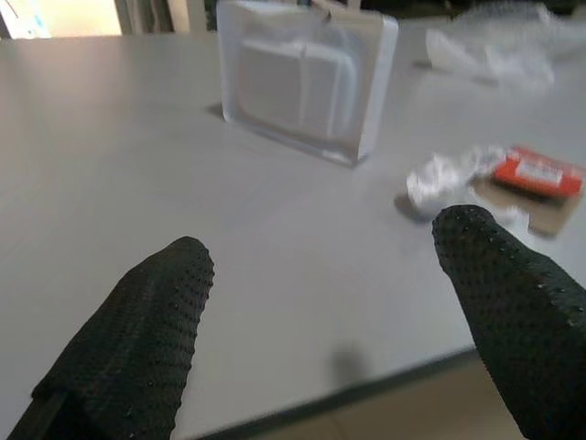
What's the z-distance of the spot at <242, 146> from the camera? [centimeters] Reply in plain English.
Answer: Roughly 30.6 cm from the viewpoint.
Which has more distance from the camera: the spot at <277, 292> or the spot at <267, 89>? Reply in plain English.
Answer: It would be the spot at <267, 89>.
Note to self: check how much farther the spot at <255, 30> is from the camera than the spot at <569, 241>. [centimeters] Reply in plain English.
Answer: About 5.7 cm further away.
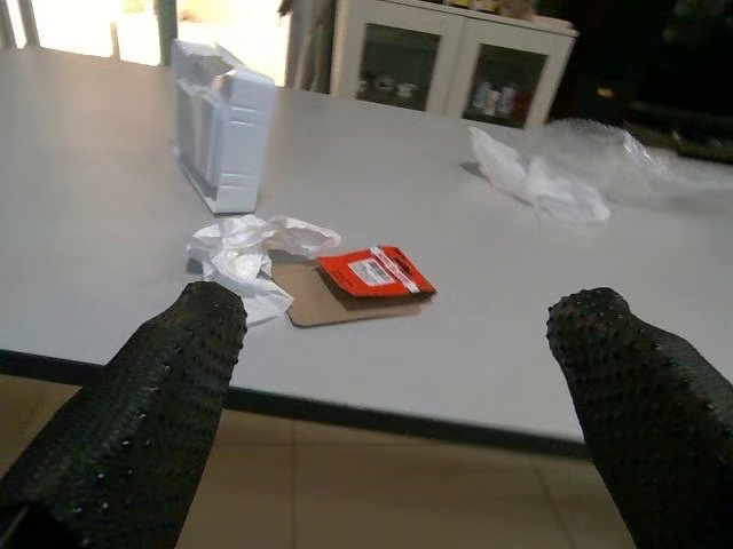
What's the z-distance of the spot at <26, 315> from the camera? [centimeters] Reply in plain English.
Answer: Roughly 22.1 cm from the viewpoint.
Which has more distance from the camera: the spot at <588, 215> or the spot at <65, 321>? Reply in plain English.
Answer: It would be the spot at <588, 215>.
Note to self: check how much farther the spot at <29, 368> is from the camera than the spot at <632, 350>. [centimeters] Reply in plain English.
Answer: About 12.9 cm further away.
